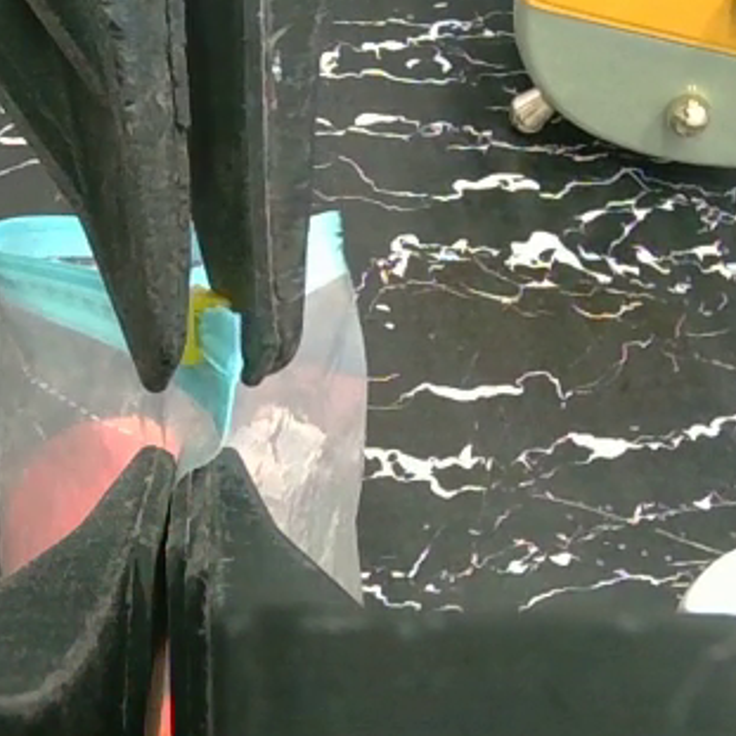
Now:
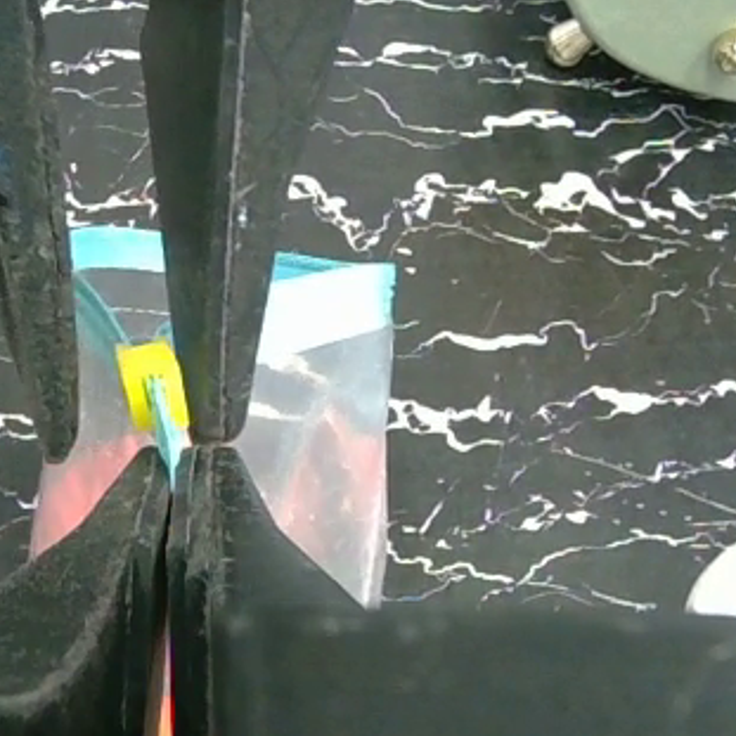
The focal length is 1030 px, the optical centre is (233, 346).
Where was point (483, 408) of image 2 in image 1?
[465, 455]
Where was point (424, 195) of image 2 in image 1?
[400, 254]
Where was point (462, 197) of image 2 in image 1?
[436, 256]
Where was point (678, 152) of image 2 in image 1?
[639, 212]
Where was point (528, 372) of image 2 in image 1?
[507, 421]
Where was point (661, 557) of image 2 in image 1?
[644, 596]
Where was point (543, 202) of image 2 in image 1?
[513, 259]
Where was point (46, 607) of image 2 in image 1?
on the gripper
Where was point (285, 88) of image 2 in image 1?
moved
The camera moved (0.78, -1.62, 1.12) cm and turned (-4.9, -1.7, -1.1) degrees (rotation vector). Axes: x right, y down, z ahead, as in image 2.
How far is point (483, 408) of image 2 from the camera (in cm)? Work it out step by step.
Same point in image 1: (465, 455)
Lens distortion: small
Without the rotation = (465, 455) rotated by (4.9, 1.7, 1.1) degrees = (495, 372)
Parallax in y = 372 − 408 = -36 px
Pixels from centre = 372 − 346 = 26 px
Depth = (focal length × move down − pixels from centre × move ahead) / parallax = (1030 × (-1.62) − 26 × 1.12) / (-36) = (-1668.6 − 29.12) / (-36) = -1697.72 / (-36) = 47.2 cm
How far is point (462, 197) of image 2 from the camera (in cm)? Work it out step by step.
Same point in image 1: (436, 256)
Lens distortion: small
Without the rotation = (436, 256) rotated by (4.9, 1.7, 1.1) degrees = (473, 170)
Parallax in y = 170 − 197 = -27 px
Pixels from centre = 170 − 346 = -176 px
Depth = (focal length × move down − pixels from centre × move ahead) / parallax = (1030 × (-1.62) − (-176) × 1.12) / (-27) = (-1668.6 − (-197.12)) / (-27) = -1471.48 / (-27) = 54.5 cm
